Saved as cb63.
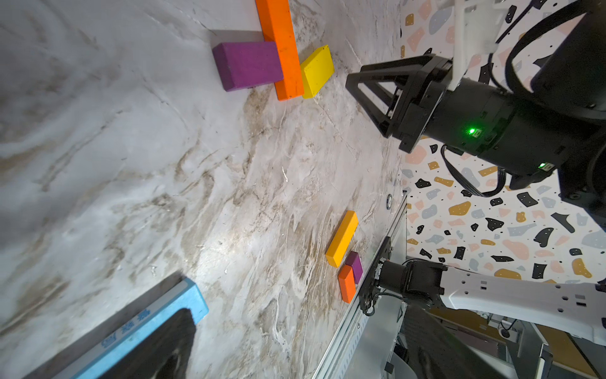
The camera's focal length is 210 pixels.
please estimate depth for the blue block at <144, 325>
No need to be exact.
Estimated at 0.13 m.
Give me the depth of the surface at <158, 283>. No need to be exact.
About 0.15 m from the camera.
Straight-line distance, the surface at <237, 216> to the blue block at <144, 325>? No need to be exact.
~0.09 m
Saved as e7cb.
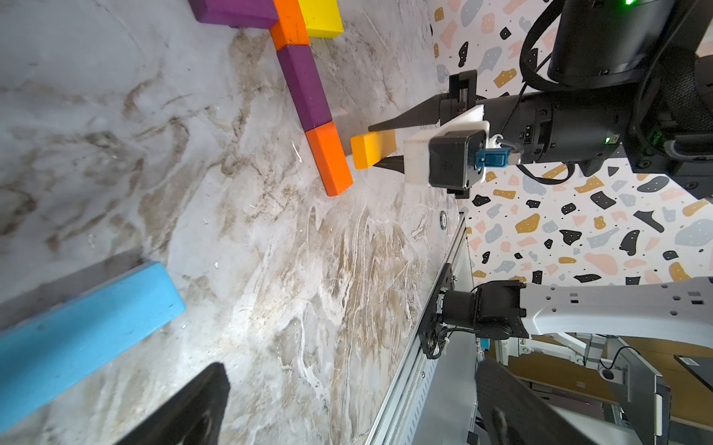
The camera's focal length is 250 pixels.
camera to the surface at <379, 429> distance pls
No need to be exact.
Approximately 0.32 m.
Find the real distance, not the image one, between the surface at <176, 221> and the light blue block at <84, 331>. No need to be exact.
Roughly 0.06 m in a straight line.
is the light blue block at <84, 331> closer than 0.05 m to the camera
no
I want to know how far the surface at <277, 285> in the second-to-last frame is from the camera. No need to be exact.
0.25 m, roughly.
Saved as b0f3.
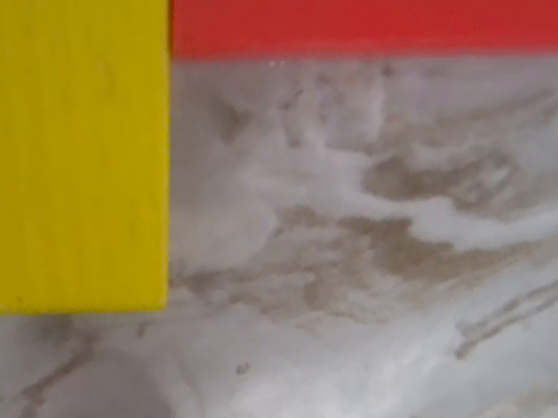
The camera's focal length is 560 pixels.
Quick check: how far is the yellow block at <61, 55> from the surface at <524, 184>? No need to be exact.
Close to 0.07 m.
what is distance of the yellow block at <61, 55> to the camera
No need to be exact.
About 0.07 m from the camera.
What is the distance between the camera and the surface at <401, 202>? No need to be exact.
0.10 m.
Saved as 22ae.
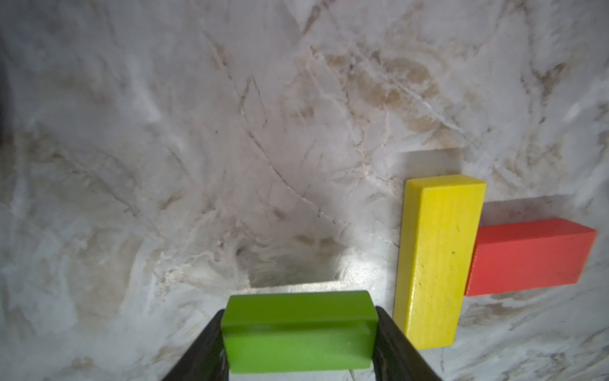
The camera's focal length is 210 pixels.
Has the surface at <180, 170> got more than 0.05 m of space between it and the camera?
yes
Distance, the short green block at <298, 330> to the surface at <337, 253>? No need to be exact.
~0.04 m
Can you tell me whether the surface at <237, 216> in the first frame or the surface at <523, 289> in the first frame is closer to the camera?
That would be the surface at <237, 216> in the first frame.
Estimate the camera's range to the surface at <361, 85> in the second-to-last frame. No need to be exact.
Somewhere near 0.10 m.
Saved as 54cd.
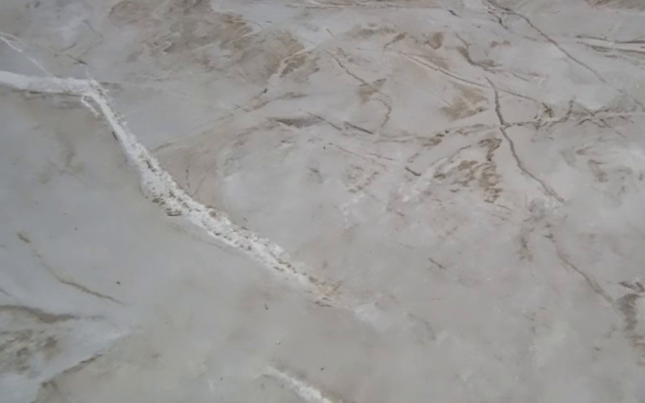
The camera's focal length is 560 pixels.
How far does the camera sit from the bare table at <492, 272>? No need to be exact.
It's roughly 0.21 m from the lens.
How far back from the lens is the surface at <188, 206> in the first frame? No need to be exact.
I'd estimate 0.16 m.
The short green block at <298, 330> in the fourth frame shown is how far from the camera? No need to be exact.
Roughly 0.08 m.
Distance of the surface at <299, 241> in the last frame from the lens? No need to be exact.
The depth is 0.24 m.
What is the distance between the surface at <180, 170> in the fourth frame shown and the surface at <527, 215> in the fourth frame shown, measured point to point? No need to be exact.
Looks like 0.18 m.
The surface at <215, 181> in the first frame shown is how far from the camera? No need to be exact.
About 0.17 m from the camera.
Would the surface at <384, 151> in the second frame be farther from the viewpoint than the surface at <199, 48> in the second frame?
yes
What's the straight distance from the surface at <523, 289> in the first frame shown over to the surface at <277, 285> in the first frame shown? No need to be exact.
roughly 0.41 m
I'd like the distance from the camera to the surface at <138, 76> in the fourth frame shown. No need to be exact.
Roughly 0.08 m.
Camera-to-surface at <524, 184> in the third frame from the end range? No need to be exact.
0.11 m, roughly.
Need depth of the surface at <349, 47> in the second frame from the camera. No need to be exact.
Roughly 0.29 m from the viewpoint.
